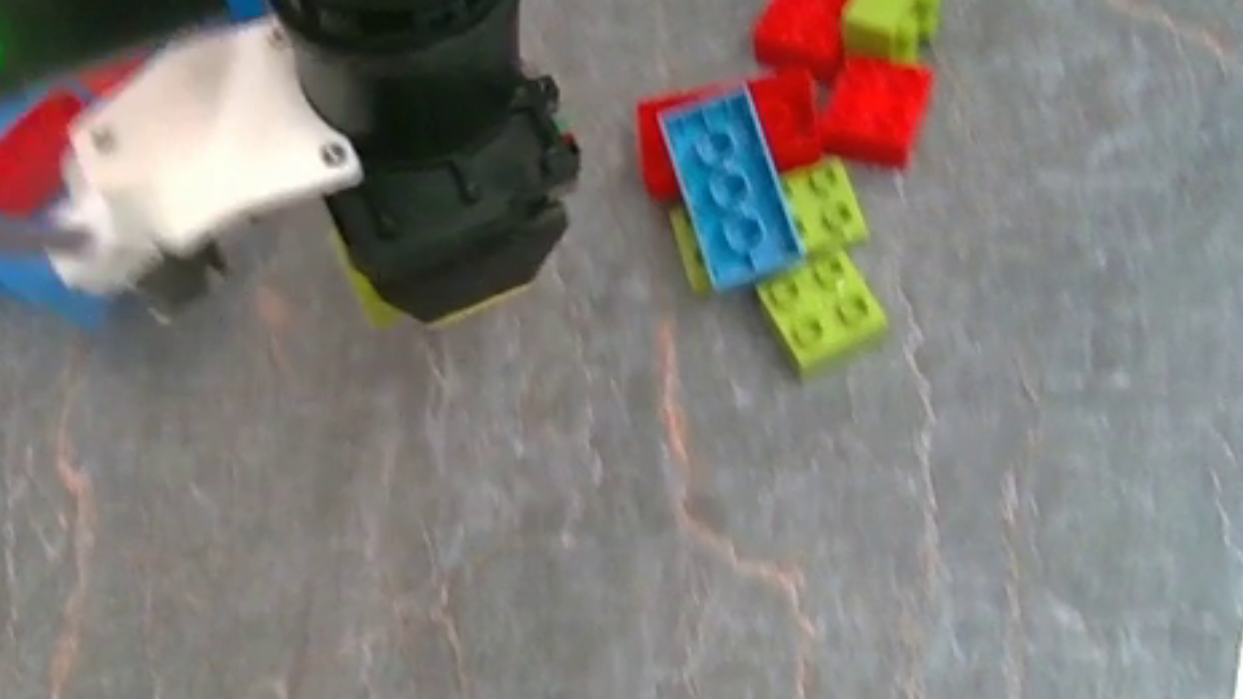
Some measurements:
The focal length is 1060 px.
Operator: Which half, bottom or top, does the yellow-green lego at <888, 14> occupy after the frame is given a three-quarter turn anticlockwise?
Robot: Bottom.
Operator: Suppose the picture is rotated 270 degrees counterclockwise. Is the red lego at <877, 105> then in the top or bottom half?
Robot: Bottom.
